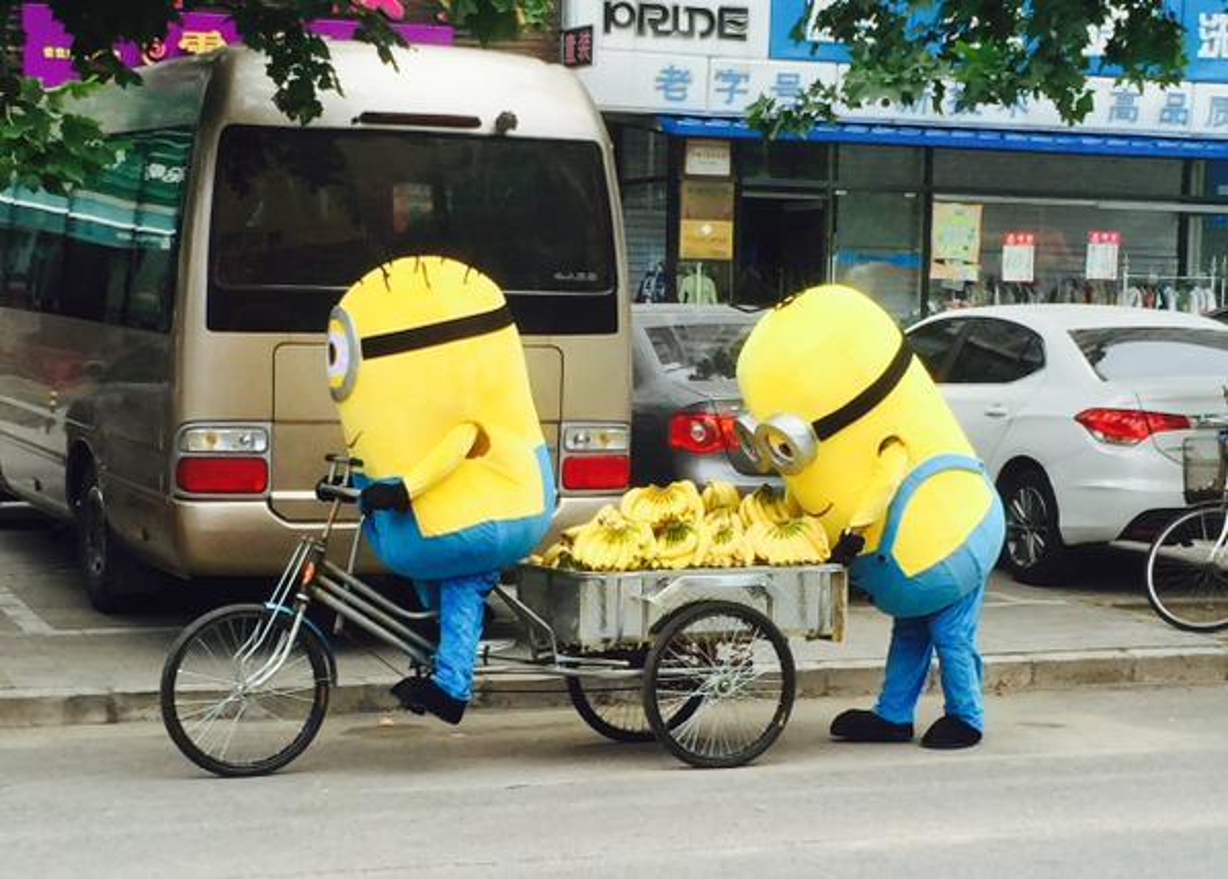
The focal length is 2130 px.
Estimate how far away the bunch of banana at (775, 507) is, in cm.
818.0
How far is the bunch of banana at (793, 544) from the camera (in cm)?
803.1
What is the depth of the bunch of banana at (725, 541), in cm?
803.1
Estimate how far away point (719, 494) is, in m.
8.281
